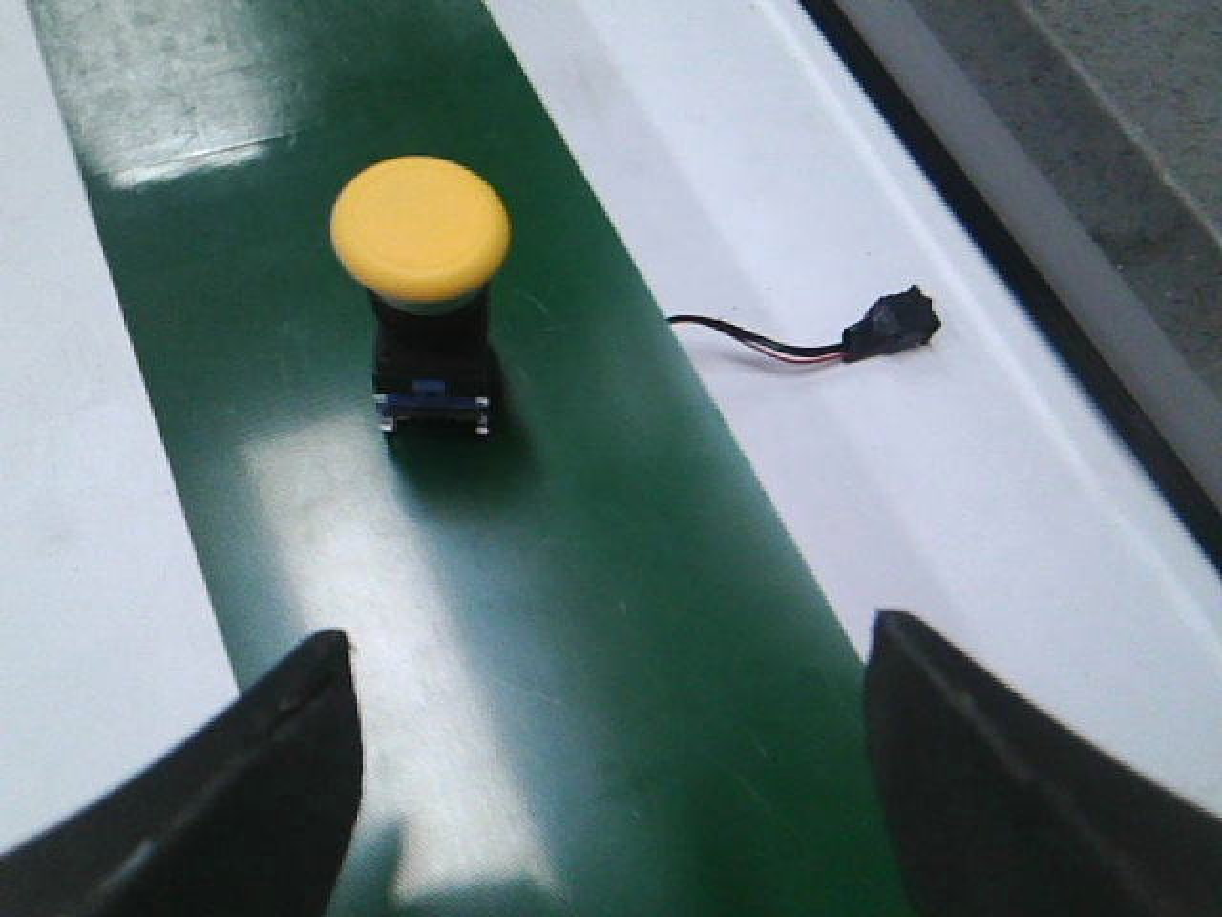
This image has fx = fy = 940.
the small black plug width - 2.1 cm
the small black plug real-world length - 3.9 cm
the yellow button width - 3.6 cm
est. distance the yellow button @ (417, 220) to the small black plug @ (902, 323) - 23.8 cm
